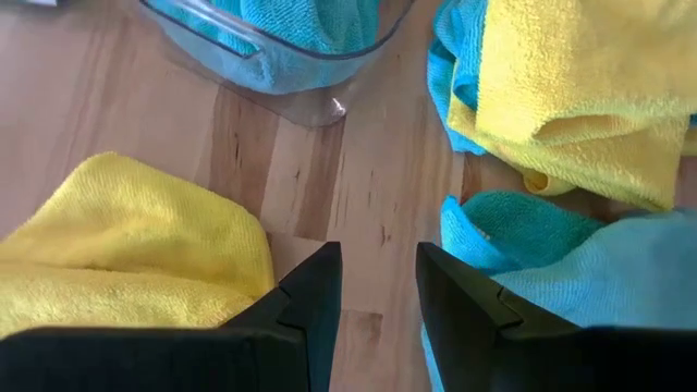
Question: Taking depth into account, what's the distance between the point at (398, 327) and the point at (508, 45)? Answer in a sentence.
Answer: The point at (398, 327) and the point at (508, 45) are 6.9 inches apart.

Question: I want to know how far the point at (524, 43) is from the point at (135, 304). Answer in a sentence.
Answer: As the crow flies, the point at (524, 43) to the point at (135, 304) is 9.5 inches.

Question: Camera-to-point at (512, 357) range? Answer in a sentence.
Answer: The estimated depth of the point at (512, 357) from the camera is 2.2 inches.

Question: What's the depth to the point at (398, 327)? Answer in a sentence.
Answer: Looking through the camera, the point at (398, 327) is about 8.9 inches away.

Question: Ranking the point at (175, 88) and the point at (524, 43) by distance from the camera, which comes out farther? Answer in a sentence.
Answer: Of the pair the point at (175, 88) and the point at (524, 43), the one farther out is the point at (175, 88).

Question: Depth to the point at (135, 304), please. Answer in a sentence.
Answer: The distance between the camera and the point at (135, 304) comes out to 7.1 inches.

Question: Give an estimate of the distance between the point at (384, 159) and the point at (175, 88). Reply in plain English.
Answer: Straight-line distance, the point at (384, 159) to the point at (175, 88): 5.8 inches.

